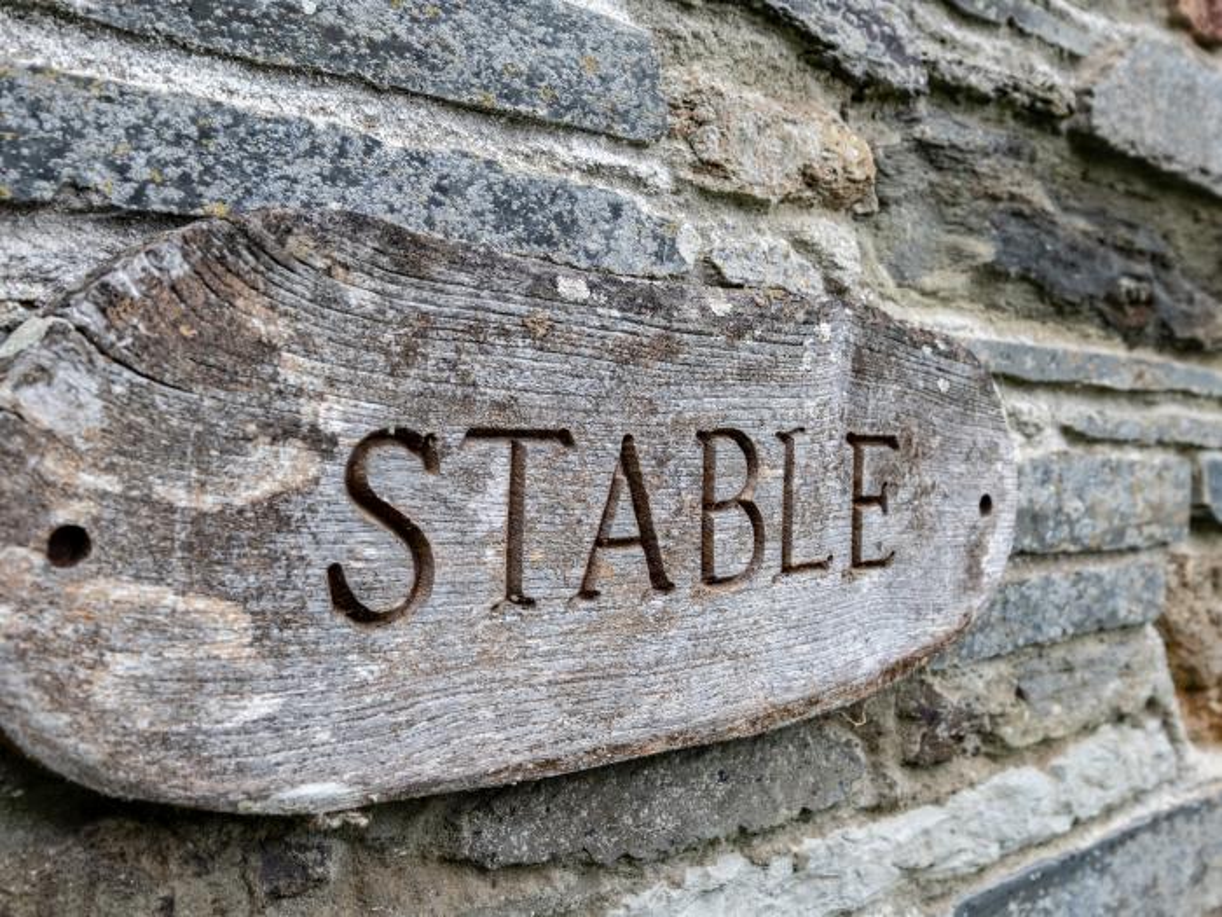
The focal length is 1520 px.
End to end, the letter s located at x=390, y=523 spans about six centimetres.
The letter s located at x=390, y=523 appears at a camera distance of forty-eight centimetres.
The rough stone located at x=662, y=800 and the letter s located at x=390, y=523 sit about eighteen centimetres from each other.
